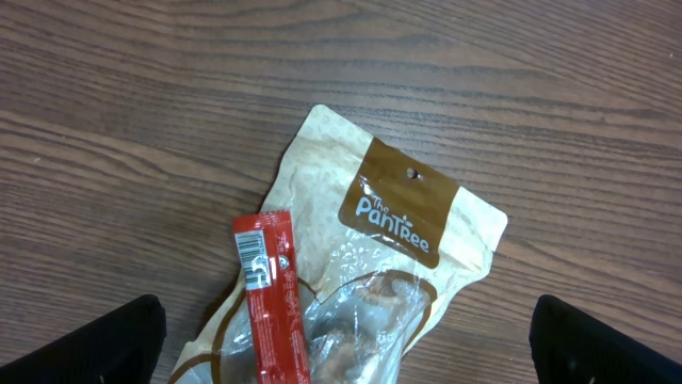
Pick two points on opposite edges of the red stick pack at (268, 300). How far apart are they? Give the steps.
Real span ≈ 2.8 cm
Endpoints: (248, 303), (297, 296)
Span in pixels = √((297 - 248)² + (303 - 296)²) = 49 px
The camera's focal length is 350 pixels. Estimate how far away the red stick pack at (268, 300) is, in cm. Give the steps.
Depth = focal length · real span / span in pixels = 350 · 2.8 / 49 = 20.0 cm
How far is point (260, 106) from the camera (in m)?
0.22
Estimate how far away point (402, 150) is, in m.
0.23
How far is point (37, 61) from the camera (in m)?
0.20
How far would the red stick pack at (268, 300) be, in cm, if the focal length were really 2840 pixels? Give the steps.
Depth = focal length · real span / span in pixels = 2840 · 2.8 / 49 = 162.3 cm
